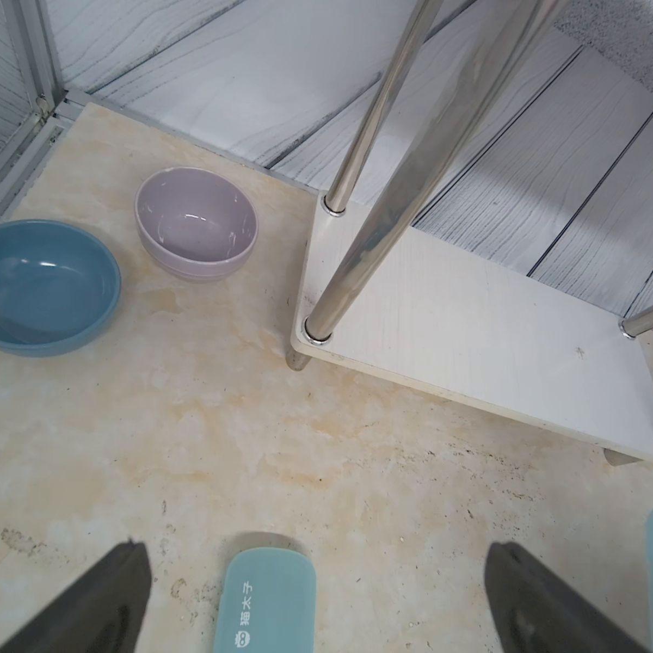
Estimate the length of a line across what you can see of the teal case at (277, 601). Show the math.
Actual span ~ 7.3 cm
Opposite edges: (220, 599), (315, 603)
Apparent span = sqrt((315 - 220)**2 + (603 - 599)**2) = 95 px
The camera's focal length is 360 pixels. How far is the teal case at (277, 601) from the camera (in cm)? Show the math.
Depth = focal length * actual span / apparent span = 360 * 7.3 / 95 = 27.7 cm
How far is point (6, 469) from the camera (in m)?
0.268
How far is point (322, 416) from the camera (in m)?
0.373
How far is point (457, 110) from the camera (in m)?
0.168
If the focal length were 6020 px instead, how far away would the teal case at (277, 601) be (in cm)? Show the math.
Depth = focal length * actual span / apparent span = 6020 * 7.3 / 95 = 462.6 cm
